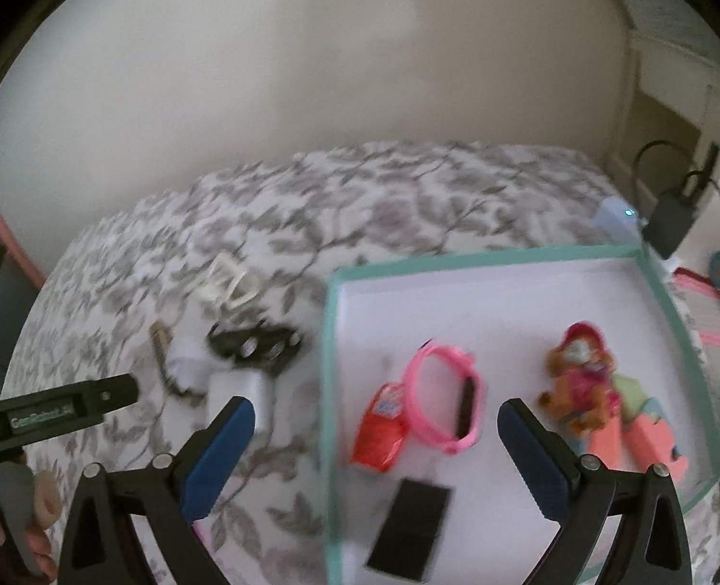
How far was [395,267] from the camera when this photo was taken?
8.29 inches

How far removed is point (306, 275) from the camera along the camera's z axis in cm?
25.6

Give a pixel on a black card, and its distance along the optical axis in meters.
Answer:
[409, 531], 0.096 meters

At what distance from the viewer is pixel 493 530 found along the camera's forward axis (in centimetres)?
11.2

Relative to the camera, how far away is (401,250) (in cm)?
25.7

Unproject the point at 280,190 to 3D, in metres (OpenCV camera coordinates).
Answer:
(-0.105, -0.135, 0.361)

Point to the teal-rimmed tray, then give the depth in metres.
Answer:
(328, 358), 0.174 metres

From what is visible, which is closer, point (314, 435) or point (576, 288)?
point (314, 435)

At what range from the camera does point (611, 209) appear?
0.222 m

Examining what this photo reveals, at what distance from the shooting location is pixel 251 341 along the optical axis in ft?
0.537

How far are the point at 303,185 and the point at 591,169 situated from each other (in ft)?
1.414

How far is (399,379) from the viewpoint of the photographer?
183 mm

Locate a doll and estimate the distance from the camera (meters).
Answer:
[584, 373], 0.125 meters

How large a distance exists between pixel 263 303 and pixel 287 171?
0.236m

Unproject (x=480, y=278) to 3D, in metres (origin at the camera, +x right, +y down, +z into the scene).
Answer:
(0.094, -0.012, 0.216)

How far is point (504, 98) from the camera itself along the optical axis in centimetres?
35.7

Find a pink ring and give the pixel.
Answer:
(440,396)

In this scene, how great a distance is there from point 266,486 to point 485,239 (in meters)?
0.268

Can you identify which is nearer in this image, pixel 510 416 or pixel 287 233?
pixel 510 416

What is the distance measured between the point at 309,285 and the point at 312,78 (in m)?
0.359

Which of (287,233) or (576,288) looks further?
(287,233)

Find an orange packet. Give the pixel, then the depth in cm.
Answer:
[381,430], 14.7 cm
